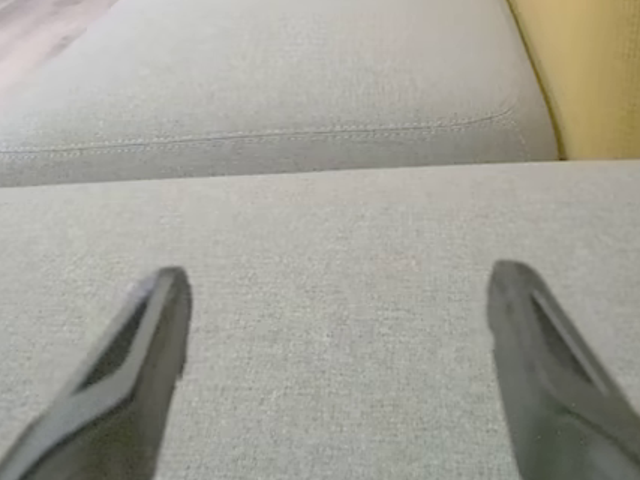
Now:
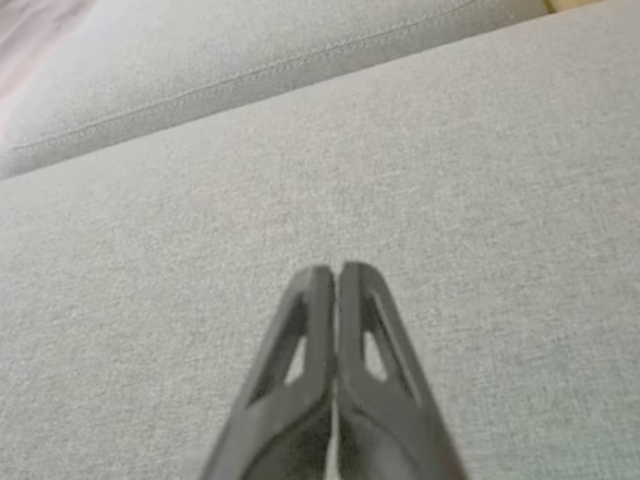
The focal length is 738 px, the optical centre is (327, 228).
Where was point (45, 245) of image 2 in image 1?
[9, 293]
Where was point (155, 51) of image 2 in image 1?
[159, 87]
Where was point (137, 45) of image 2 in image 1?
[142, 76]
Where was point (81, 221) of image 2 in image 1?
[53, 274]
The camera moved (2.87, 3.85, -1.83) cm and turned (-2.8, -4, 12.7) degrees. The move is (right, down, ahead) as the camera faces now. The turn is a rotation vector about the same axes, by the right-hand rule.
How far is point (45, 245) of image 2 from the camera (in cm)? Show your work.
In image 1: (9, 293)
Lens distortion: small
Corrected for the turn = (9, 293) rotated by (2.8, 4, -12.7) degrees = (87, 316)
Parallax in y = 316 - 245 = 71 px
Pixels from centre = 316 - 228 = 88 px
Depth = (focal length * move down - pixels from centre * move ahead) / parallax = (738 * 3.85 - 88 * (-1.83)) / 71 = (2841.3 - (-161.04)) / 71 = 3002.34 / 71 = 42.3 cm
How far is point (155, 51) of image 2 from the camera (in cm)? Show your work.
In image 1: (159, 87)
Lens distortion: small
Corrected for the turn = (159, 87) rotated by (2.8, 4, -12.7) degrees = (180, 87)
Parallax in y = 87 - 51 = 36 px
Pixels from centre = 87 - 228 = -141 px
Depth = (focal length * move down - pixels from centre * move ahead) / parallax = (738 * 3.85 - (-141) * (-1.83)) / 36 = (2841.3 - 258.03) / 36 = 2583.27 / 36 = 71.8 cm
